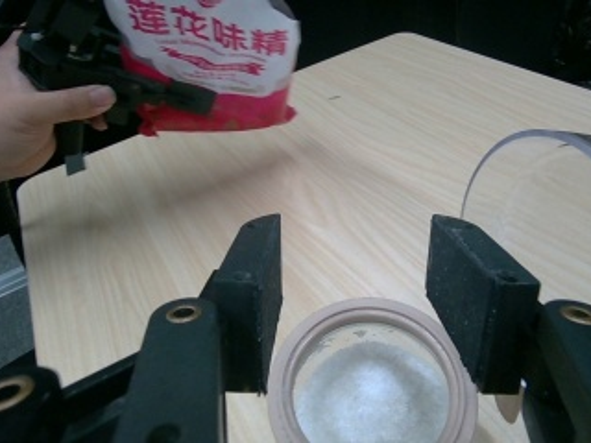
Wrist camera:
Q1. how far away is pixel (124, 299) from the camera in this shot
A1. 0.328 meters

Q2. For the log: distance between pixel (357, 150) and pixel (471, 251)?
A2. 0.356 meters

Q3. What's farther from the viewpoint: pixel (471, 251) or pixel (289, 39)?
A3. pixel (289, 39)

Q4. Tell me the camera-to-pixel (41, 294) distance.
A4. 0.349 meters

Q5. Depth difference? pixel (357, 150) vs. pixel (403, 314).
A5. 0.254 meters

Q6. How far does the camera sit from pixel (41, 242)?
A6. 0.399 meters

